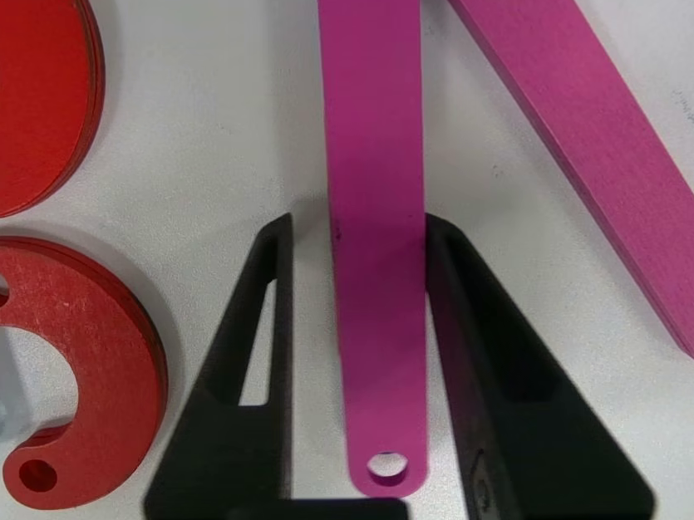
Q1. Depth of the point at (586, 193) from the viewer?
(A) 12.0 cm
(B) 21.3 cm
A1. A

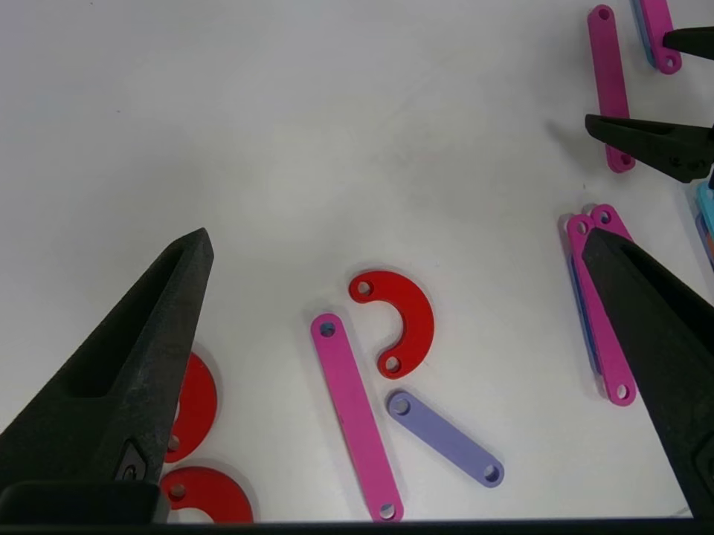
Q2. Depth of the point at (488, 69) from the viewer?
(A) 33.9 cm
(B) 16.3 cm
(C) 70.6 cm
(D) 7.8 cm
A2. A

